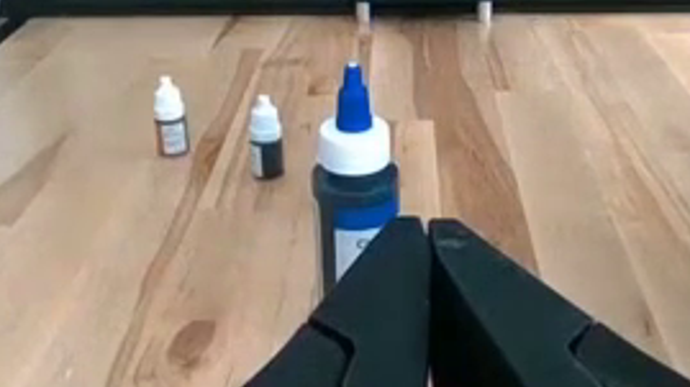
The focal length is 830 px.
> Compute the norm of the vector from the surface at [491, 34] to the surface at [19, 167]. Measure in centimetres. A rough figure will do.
about 38 cm
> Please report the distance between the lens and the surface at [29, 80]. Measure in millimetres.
about 629 mm
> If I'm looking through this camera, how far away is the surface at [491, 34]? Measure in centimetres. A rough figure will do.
about 68 cm
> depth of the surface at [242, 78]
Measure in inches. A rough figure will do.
about 24 in
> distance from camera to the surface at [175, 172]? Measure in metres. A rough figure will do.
about 0.49 m
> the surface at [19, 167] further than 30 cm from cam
yep
